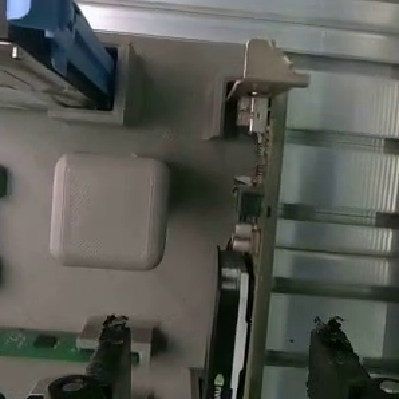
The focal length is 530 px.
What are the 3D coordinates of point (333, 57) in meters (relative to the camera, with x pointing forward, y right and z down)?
(0.275, 0.071, -0.075)

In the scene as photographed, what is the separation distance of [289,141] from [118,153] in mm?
90

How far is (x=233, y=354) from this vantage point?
0.659ft

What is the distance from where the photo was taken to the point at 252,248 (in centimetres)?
19.8

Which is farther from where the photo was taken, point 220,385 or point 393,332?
point 393,332

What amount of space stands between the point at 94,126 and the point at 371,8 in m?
0.16

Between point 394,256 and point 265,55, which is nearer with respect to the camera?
point 265,55

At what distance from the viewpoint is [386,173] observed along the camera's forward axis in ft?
0.92

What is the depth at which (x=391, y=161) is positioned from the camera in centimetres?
28.0

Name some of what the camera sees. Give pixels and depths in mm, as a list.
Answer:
- gpu (233, 369): 201 mm

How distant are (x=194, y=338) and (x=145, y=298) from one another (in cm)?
3.4

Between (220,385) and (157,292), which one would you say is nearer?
(220,385)

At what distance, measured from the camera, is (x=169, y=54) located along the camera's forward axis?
0.27 meters

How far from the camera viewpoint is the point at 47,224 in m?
0.27

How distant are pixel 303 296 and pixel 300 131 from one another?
3.47 inches

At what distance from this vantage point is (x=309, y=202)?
281 millimetres

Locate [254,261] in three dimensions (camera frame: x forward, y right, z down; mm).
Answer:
(200, 21, 23)

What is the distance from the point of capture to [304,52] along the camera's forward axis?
0.899 ft
